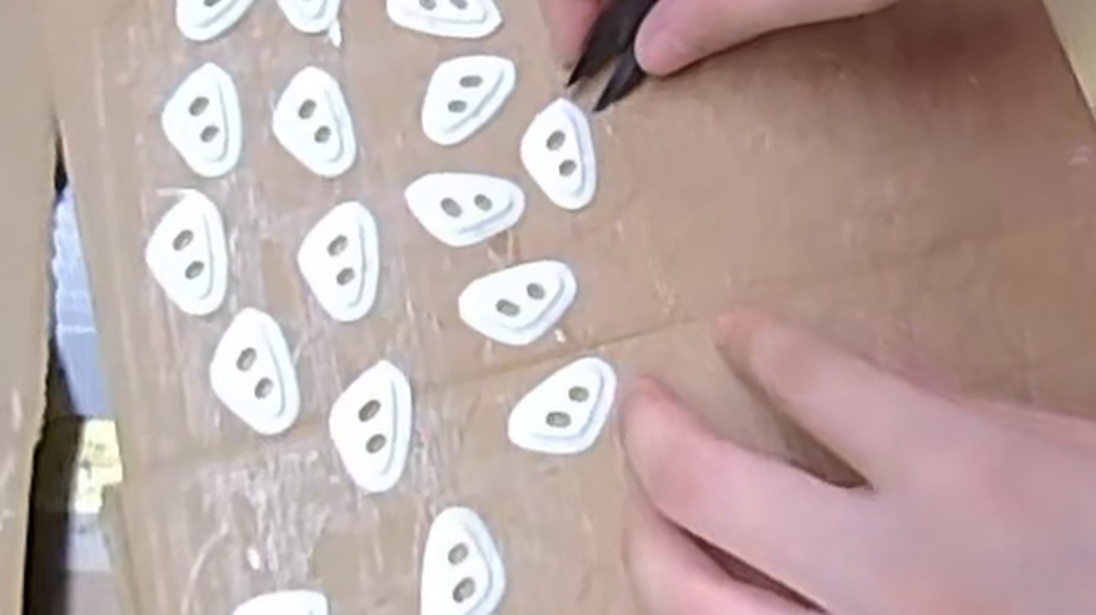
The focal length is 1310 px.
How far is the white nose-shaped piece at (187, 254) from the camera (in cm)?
28.3
